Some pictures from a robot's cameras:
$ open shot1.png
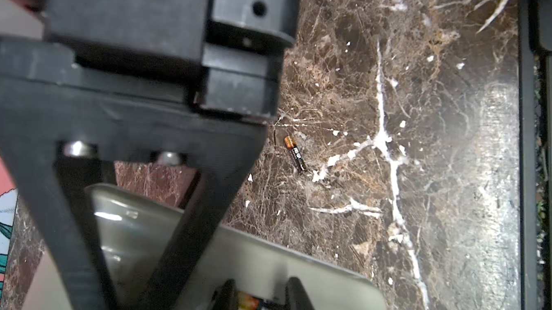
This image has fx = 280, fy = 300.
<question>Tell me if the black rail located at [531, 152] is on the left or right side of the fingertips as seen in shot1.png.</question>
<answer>right</answer>
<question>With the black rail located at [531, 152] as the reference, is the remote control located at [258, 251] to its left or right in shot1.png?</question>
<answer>left</answer>
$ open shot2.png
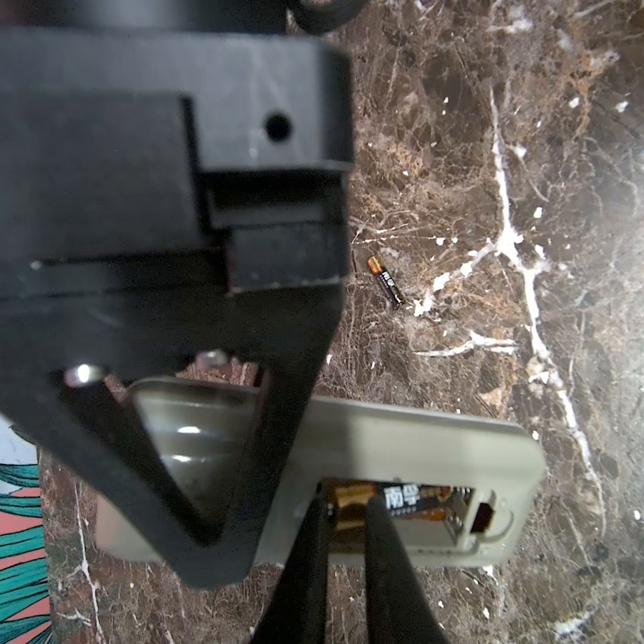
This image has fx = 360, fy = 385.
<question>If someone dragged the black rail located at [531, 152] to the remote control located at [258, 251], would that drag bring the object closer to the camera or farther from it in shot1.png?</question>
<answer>closer</answer>
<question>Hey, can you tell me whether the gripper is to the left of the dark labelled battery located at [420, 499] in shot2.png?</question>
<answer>yes</answer>
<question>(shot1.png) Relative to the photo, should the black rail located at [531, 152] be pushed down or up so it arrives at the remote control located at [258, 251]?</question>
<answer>down</answer>
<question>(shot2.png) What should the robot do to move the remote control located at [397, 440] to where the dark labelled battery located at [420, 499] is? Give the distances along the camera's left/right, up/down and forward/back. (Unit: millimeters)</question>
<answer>8 to the right; 19 down; 6 forward</answer>
